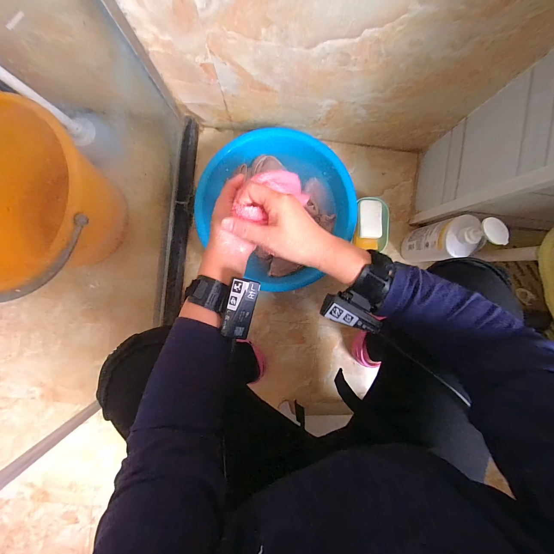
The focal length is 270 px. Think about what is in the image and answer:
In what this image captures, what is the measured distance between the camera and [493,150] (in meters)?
0.51

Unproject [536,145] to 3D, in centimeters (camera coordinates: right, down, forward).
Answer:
(39.4, -20.0, 41.6)

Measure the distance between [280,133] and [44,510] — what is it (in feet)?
4.00

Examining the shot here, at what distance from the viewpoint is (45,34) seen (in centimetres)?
49.5

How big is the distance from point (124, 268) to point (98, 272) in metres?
0.07

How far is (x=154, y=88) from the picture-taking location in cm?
55.0

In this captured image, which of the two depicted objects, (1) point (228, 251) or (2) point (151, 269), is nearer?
(1) point (228, 251)

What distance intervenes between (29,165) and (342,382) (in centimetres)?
83.6

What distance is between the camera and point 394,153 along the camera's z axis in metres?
0.76

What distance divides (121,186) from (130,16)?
0.42m

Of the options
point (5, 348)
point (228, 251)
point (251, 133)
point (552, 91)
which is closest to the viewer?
point (228, 251)

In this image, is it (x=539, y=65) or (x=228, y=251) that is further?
(x=539, y=65)

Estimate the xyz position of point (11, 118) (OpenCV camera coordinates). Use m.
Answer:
(-0.561, -0.334, 0.578)

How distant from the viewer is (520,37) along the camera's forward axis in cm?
39.2

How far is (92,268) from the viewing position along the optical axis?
76.8cm

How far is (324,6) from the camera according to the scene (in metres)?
0.38

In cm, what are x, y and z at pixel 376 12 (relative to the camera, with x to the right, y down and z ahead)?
(13.9, -36.9, 38.2)

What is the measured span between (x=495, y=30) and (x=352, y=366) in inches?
29.48

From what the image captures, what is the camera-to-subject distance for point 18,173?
2.014 feet

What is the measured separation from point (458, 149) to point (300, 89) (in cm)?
37.0

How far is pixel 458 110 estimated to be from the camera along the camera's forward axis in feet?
1.91

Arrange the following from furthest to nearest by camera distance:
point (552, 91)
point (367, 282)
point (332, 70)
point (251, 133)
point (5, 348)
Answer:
point (5, 348)
point (251, 133)
point (332, 70)
point (552, 91)
point (367, 282)
